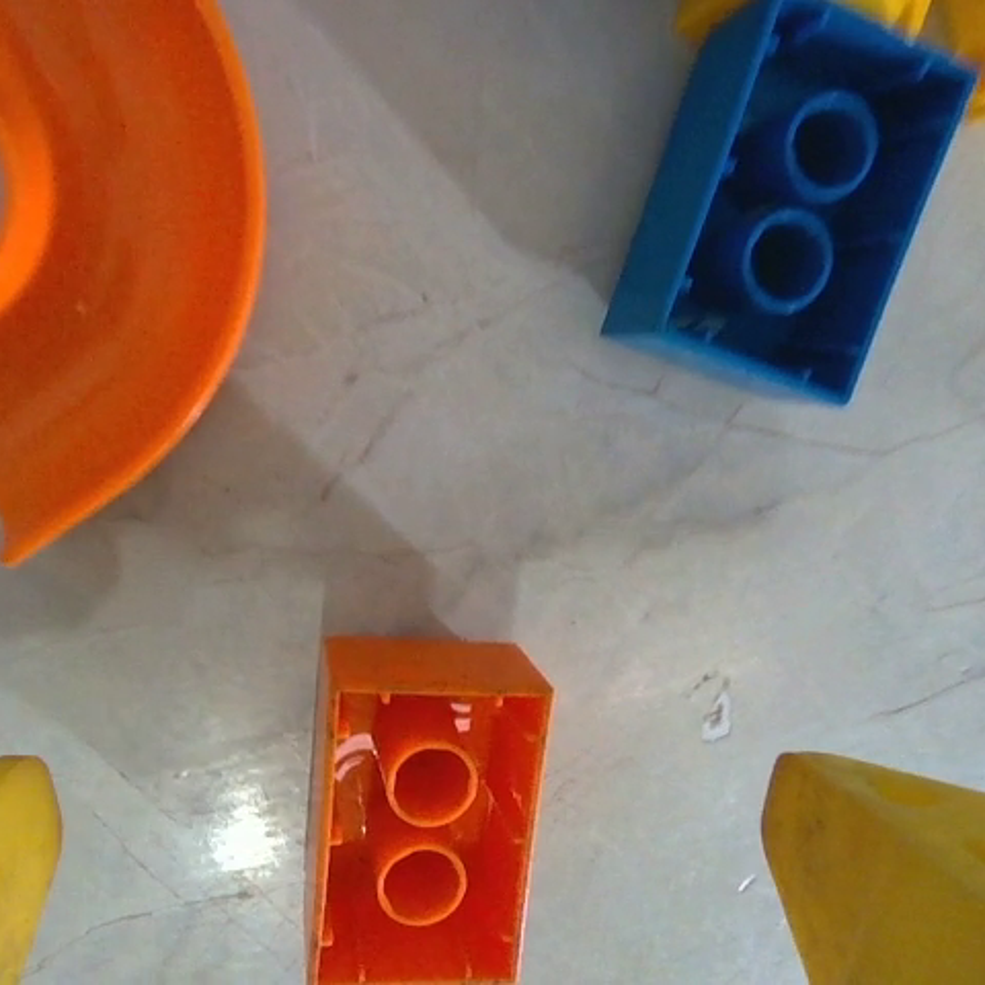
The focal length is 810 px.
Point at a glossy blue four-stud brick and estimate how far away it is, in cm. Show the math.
Position in the image: (817, 122)
Edges: (667, 149), (909, 240)
Span in the image = √((909 - 667)² + (240 - 149)²) = 259 px
Physical span ≈ 3.6 cm
Distance = focal length × physical span / span in the image = 810 × 3.6 / 259 = 11.3 cm
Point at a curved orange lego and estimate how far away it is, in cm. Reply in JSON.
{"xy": [66, 368], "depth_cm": 10.7}
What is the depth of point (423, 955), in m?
0.12
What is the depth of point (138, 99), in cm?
10.0
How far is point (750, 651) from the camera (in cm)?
14.3
